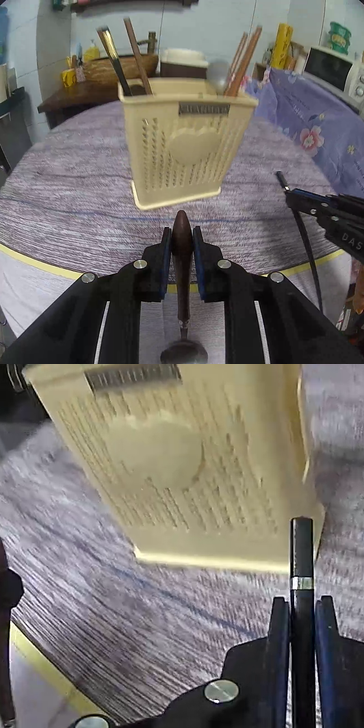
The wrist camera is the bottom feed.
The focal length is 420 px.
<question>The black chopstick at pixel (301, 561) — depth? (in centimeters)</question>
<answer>Depth: 12.4 cm.</answer>
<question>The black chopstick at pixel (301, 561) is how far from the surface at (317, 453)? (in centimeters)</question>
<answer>They're about 22.2 cm apart.</answer>
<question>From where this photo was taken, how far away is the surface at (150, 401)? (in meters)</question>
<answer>That's 0.188 m.</answer>
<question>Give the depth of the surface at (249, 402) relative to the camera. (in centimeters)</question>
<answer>The surface at (249, 402) sits about 16.7 cm away.</answer>
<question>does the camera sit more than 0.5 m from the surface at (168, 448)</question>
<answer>No.</answer>
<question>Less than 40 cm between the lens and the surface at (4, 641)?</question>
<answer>Yes.</answer>
